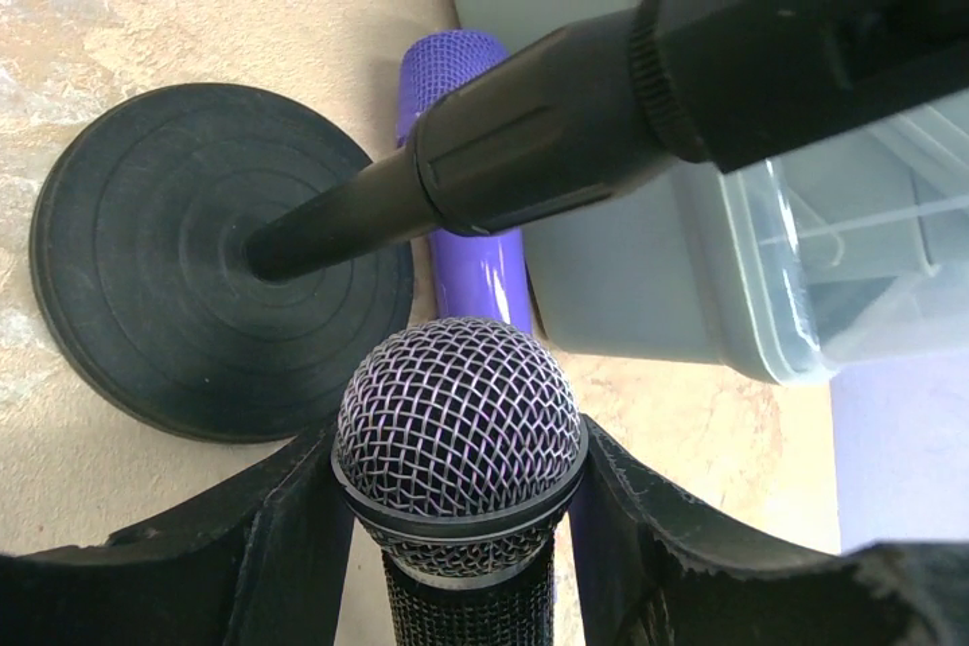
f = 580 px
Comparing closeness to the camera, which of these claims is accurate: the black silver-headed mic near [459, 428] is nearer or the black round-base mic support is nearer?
the black silver-headed mic is nearer
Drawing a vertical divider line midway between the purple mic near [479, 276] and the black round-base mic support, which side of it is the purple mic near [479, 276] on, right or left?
right
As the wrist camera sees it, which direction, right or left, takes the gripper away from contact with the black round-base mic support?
right
